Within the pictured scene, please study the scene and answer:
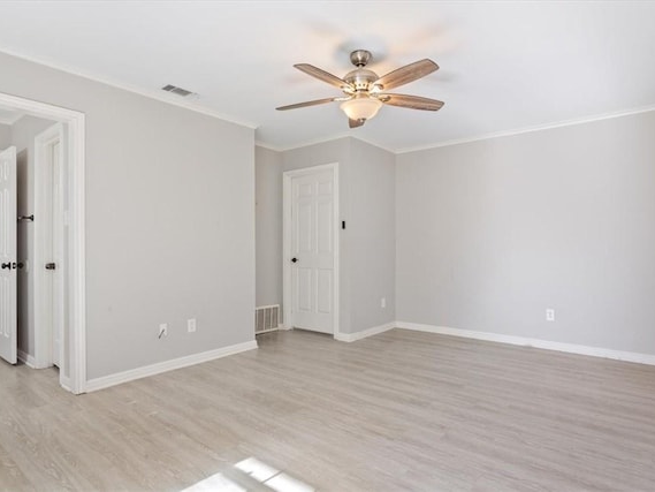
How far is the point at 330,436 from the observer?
2375 mm

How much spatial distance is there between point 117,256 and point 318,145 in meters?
2.79

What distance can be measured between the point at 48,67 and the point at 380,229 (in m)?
3.79

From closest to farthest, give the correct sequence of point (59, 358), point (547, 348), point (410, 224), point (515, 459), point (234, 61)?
point (515, 459), point (234, 61), point (59, 358), point (547, 348), point (410, 224)

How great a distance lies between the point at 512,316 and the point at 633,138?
2.17 m

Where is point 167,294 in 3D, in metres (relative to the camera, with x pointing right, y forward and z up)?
(-1.45, 3.62, -0.44)

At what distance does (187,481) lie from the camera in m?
1.94

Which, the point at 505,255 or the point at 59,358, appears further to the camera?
the point at 505,255

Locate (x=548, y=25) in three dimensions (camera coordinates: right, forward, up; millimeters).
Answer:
(1334, 2400, 1327)

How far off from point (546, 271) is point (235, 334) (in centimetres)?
346

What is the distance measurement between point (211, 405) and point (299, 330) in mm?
2536

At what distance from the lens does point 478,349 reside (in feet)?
14.2

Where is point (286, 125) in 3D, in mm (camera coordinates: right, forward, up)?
(-459, 4436, 1344)

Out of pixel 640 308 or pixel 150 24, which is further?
pixel 640 308

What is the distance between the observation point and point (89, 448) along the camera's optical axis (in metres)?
2.23

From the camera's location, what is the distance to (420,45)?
2645 mm

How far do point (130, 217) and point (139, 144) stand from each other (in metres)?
0.63

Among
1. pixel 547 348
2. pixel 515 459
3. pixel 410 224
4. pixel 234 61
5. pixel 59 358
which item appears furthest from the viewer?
pixel 410 224

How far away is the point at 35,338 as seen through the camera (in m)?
3.68

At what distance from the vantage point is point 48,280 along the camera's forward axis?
3696 mm

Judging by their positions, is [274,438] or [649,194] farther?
[649,194]

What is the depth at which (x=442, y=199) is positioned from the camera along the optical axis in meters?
5.17

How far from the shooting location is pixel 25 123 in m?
3.92
